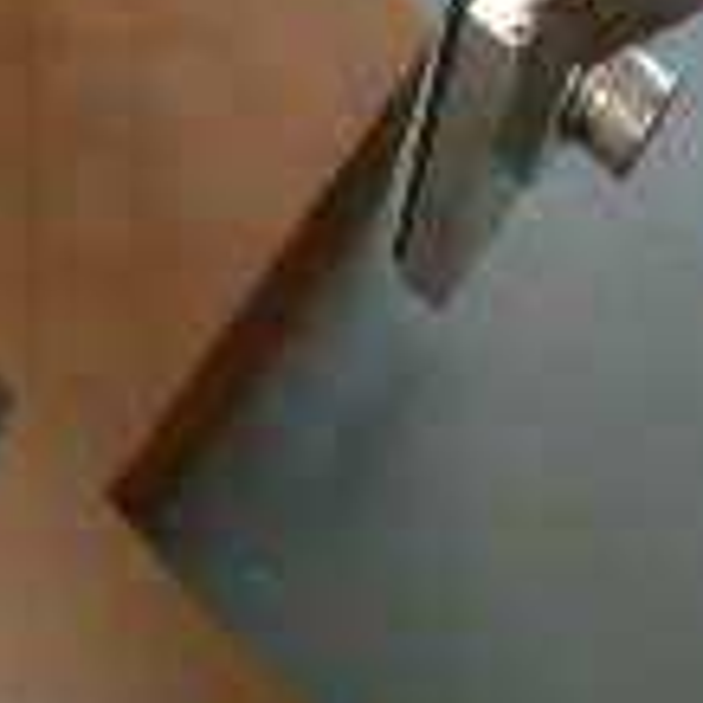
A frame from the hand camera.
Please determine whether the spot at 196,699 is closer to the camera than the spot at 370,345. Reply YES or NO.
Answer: YES
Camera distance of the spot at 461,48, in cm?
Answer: ~12.0 cm
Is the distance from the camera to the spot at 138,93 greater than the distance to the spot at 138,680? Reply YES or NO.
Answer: YES
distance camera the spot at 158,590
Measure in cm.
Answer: ~11.0 cm
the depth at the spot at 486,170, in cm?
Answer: ~13.1 cm
